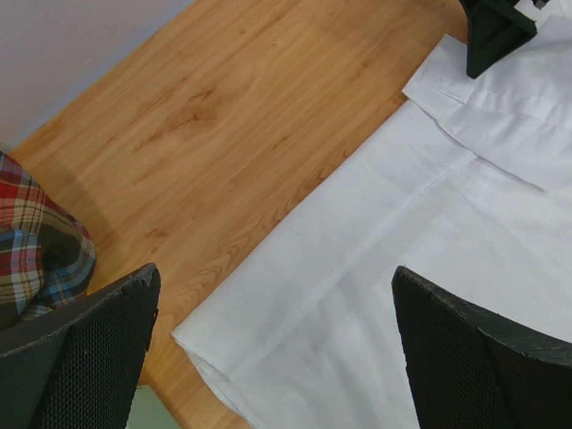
> Suppose a half-photo thumbnail must exclude the part of the white cloth at pixel x=549, y=255. Which half, left or right, should it show?
left
> After spinning the image half a turn, is the white cloth at pixel x=549, y=255 on the right-hand side?
no
